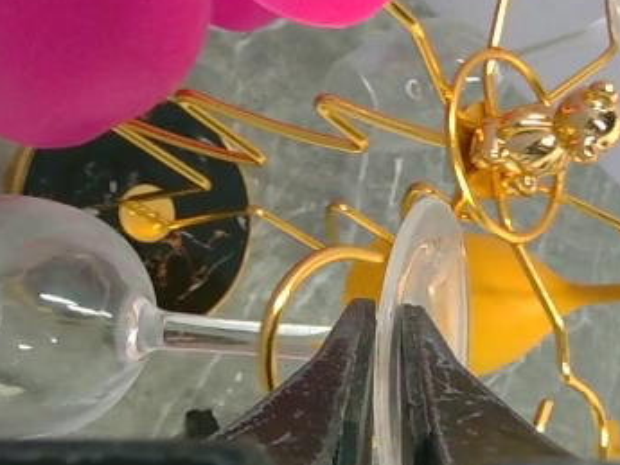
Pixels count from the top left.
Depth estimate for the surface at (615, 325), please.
~852 millimetres.
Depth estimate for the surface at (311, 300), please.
~548 millimetres.
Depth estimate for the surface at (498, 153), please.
~224 millimetres.
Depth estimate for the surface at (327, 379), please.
~98 millimetres.
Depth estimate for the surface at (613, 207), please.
~865 millimetres.
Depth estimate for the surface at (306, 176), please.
~553 millimetres.
